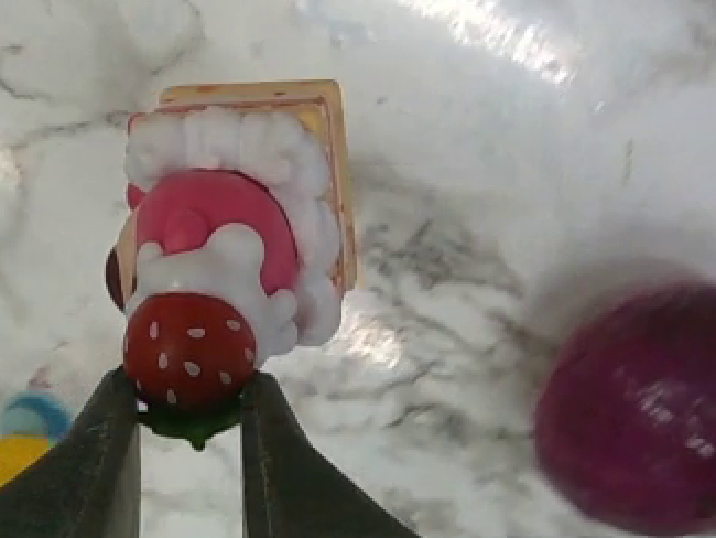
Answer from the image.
Work out how far the spot at pixel (115, 397) is from the spot at pixel (692, 109). (Unit: centimetres)

20.6

Is the spot at pixel (137, 497) farther from the camera than the spot at pixel (45, 278), or is it the other way around?

spot at pixel (45, 278)

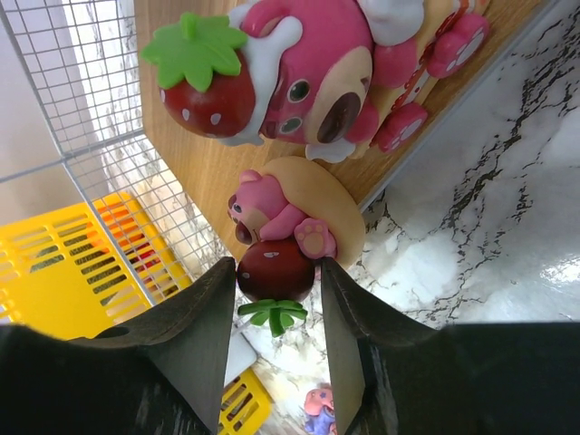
Work out how far the spot at pixel (168, 164) is from the spot at pixel (128, 316). (Unit: centimetres)

24.4

Is the spot at pixel (128, 316) farther from the camera than the spot at pixel (362, 213), or is it the other way around?

spot at pixel (128, 316)

